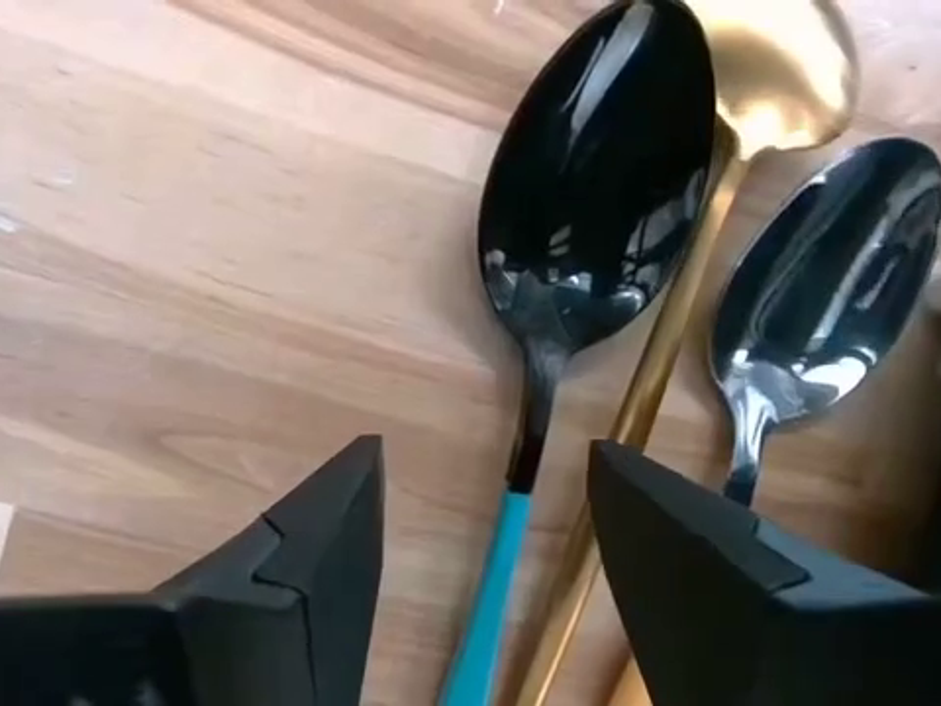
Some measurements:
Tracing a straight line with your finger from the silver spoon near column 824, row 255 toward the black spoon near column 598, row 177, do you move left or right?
left
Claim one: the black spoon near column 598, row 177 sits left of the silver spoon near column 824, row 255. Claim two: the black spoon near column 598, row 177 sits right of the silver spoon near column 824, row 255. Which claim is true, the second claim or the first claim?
the first claim
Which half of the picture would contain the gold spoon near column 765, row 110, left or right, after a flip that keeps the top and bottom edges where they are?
left
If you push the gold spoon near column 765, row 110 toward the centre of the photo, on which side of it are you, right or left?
right
